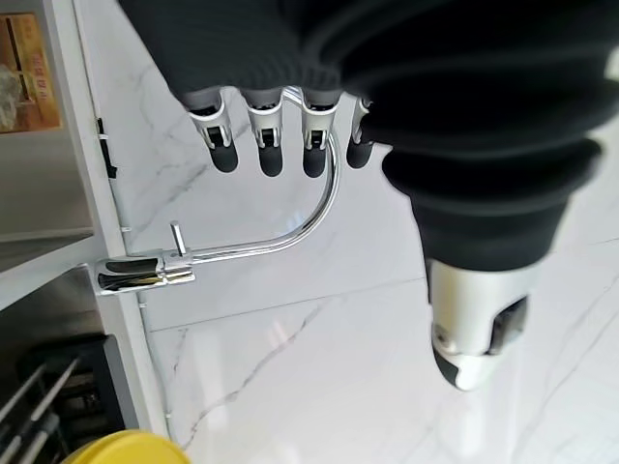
Which sits closer to the camera, point (262, 428) or point (167, 351), in this frame? point (167, 351)
Quick check: how far is point (167, 351) from point (250, 411), in cm? Round it. Don't use digits. nineteen centimetres
Do you think point (250, 411) or point (136, 25) is closer to the camera? point (136, 25)
When you look at this picture and think about how far things are from the camera, which would you say is nearer, point (270, 179) or point (504, 329)? point (504, 329)
Looking at this photo, what's the depth of point (210, 430), in cm? Round it. Don't use digits. fifty-four centimetres
Distance between point (136, 25) and point (262, 428) please
(Unit: cm) Round it. Don't use digits. sixty-five centimetres
